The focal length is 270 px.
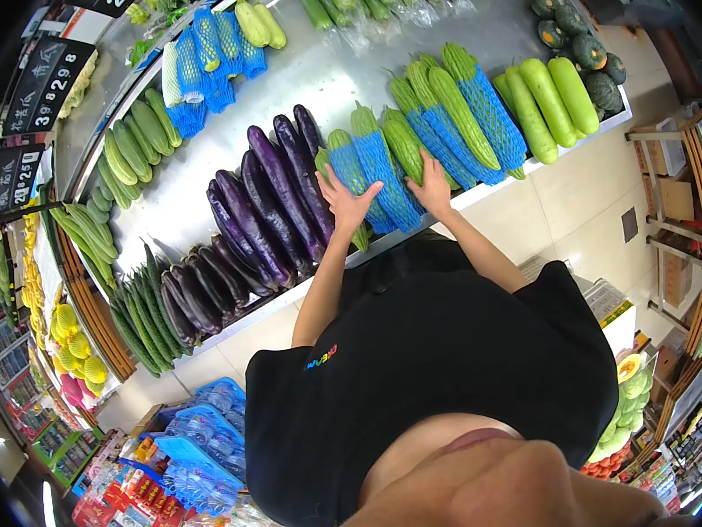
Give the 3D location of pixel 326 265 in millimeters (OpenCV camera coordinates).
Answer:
(-45, 3, 498)

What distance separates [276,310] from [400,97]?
0.646 m

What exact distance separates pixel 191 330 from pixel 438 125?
808mm

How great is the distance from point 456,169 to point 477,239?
8.45 inches

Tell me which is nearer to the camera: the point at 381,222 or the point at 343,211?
the point at 343,211

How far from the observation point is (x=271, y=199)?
598 mm

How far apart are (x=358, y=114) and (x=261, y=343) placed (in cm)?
157.4

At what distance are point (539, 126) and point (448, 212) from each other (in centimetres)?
32.9

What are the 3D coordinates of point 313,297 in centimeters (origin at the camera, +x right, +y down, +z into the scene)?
(-6.5, 6.0, 46.6)

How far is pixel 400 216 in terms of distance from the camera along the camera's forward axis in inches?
21.74

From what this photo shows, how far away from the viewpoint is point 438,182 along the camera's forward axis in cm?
52.3

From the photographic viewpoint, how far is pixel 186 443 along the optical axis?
136.2cm

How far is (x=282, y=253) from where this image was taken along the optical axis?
65.6cm

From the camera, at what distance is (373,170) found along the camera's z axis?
50.6cm

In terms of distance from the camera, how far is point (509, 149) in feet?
1.519

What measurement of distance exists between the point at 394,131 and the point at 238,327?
2.370 ft

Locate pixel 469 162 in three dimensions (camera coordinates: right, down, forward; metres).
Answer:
(0.263, -0.226, 0.532)

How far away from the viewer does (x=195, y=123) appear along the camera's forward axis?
22.95 inches

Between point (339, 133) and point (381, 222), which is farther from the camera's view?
point (381, 222)

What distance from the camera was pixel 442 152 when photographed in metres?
0.570
